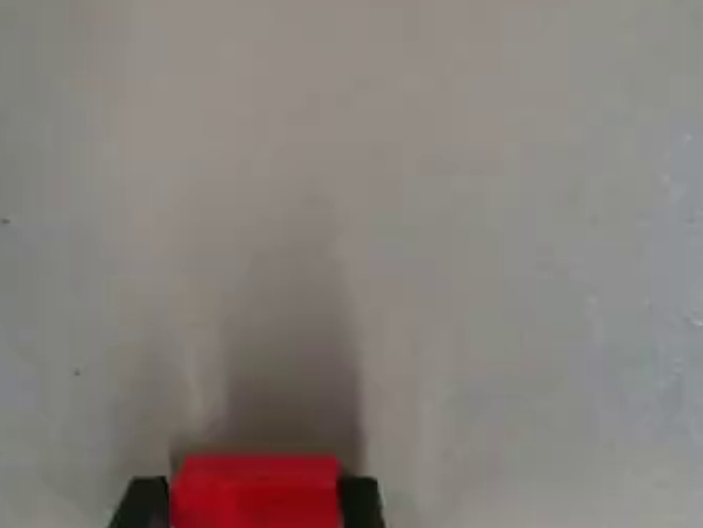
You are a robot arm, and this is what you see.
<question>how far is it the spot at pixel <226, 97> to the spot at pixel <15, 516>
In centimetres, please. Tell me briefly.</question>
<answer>~9.4 cm</answer>
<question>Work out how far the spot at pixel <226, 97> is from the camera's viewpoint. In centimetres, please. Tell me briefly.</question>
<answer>Approximately 14.8 cm.</answer>
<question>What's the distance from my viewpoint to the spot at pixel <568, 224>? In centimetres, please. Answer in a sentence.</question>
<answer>It's about 15.2 cm away.</answer>
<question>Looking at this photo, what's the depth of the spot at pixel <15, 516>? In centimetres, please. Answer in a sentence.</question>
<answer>The spot at pixel <15, 516> sits about 16.0 cm away.</answer>
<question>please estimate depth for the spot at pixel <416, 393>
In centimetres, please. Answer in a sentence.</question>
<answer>It's roughly 15.7 cm from the lens.</answer>
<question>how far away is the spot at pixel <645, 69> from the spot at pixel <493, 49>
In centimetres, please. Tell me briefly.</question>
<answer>Straight line: 2.8 cm.</answer>
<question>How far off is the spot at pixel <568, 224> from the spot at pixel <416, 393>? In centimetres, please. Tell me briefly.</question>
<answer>~4.3 cm</answer>
